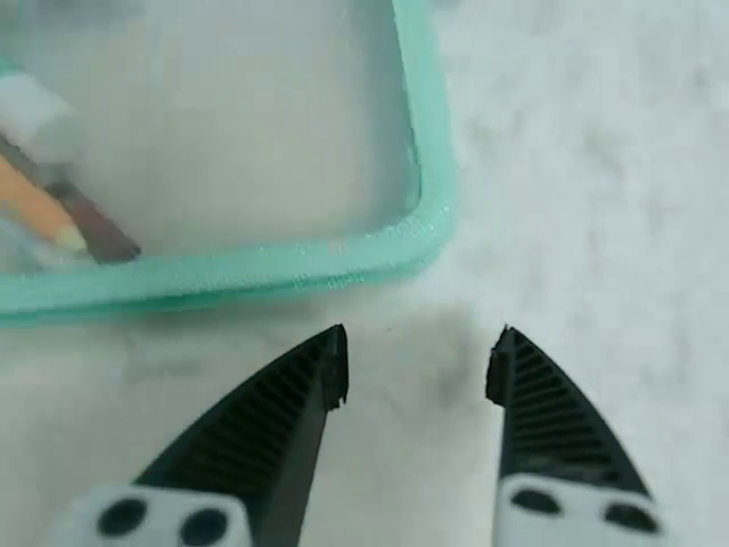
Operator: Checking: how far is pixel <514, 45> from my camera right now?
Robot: 16.6 centimetres.
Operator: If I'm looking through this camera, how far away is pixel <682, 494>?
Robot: 13.8 centimetres.
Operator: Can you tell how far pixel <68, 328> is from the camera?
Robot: 16.2 centimetres.
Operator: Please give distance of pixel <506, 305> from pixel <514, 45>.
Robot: 8.5 centimetres.
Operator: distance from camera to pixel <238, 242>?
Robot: 16.0 centimetres.
